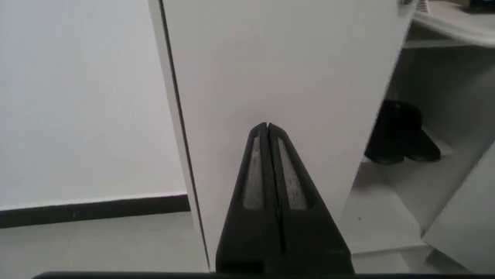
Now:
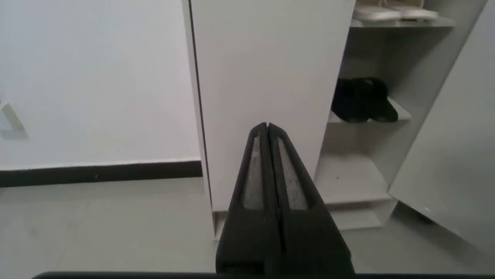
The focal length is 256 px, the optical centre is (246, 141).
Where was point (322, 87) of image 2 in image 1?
[354, 133]
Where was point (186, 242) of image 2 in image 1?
out of view
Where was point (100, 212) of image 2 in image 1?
[77, 261]
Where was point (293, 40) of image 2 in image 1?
[316, 76]
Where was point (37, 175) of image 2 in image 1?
[2, 217]
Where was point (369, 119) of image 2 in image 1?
[404, 159]
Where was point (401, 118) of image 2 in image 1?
[442, 154]
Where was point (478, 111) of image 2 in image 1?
out of view
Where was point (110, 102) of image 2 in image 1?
[83, 134]
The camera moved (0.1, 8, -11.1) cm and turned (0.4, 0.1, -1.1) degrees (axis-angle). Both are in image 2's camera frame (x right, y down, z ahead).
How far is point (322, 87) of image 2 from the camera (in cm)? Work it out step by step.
Match in image 1: (354, 133)
Lens distortion: small
Without the rotation = (354, 133) rotated by (-0.4, -0.1, 1.1) degrees = (354, 137)
Disparity in y = 137 − 87 = 50 px
Pixels from centre = 137 − 141 = -4 px
Depth = (focal length × move down − pixels from centre × move ahead) / disparity = (256 × 8 − (-4) × (-11.1)) / 50 = (2048 − 44.4) / 50 = 2003.6 / 50 = 40.1 cm
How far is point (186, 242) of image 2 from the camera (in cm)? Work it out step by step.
Match in image 1: out of view, so can't triangulate
Depth ≈ 64.1 cm
